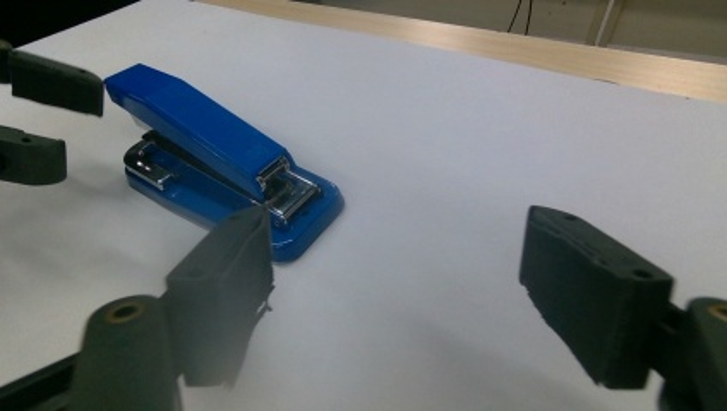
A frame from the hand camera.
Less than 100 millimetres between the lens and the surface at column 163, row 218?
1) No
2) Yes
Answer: 1
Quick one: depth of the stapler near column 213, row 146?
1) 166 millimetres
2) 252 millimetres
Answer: 1
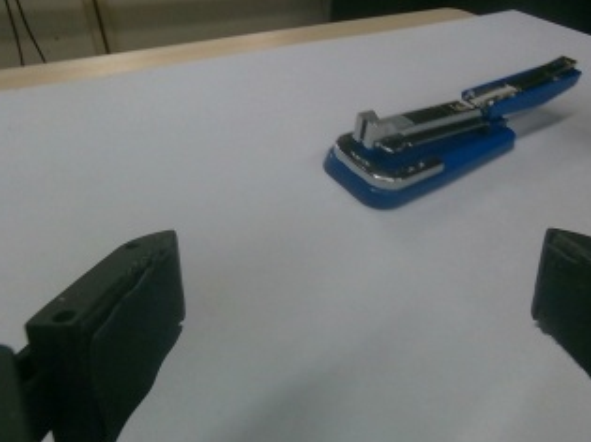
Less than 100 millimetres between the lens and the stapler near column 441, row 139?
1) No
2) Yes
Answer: 1
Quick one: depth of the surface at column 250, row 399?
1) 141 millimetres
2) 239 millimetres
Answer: 1
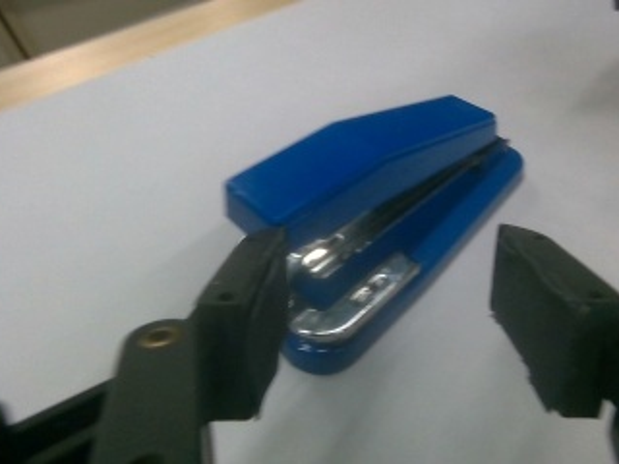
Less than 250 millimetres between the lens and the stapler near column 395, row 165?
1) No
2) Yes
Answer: 2
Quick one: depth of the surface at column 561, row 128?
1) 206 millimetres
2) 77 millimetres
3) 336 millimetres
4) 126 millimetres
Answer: 1
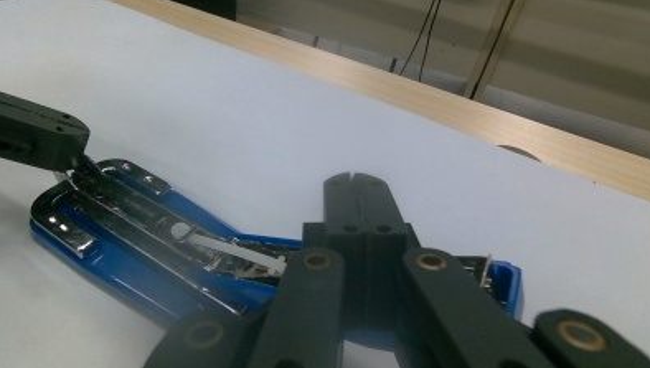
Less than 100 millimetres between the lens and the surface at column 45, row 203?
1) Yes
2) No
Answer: 2
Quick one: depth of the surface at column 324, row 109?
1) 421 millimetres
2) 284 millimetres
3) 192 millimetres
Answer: 2
